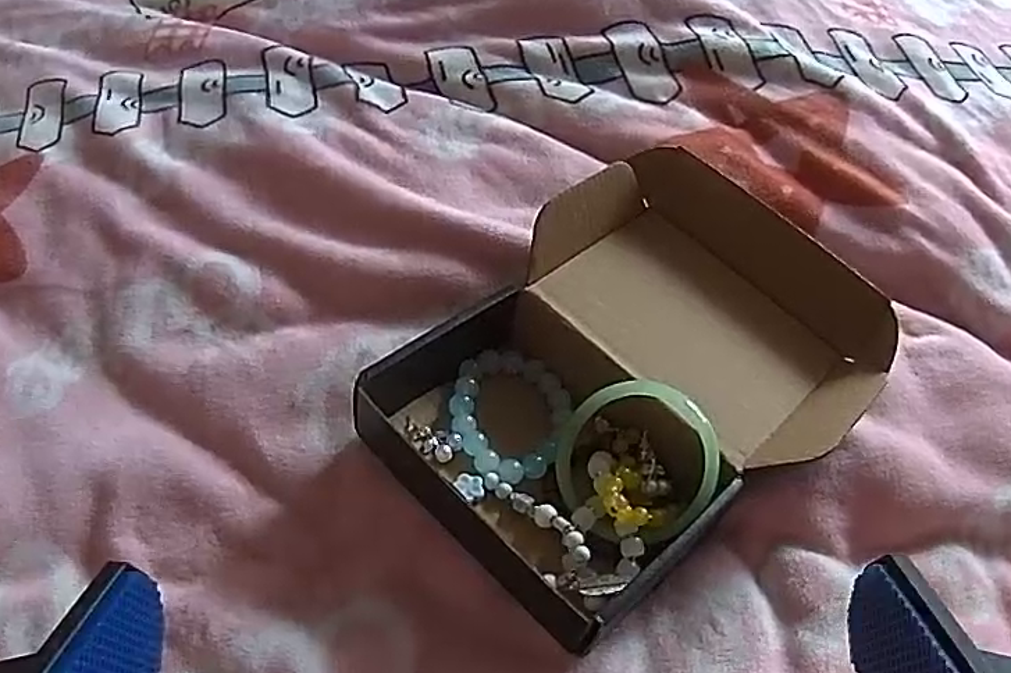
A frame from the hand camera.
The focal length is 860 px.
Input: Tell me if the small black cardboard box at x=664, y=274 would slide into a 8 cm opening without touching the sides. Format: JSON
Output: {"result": false}
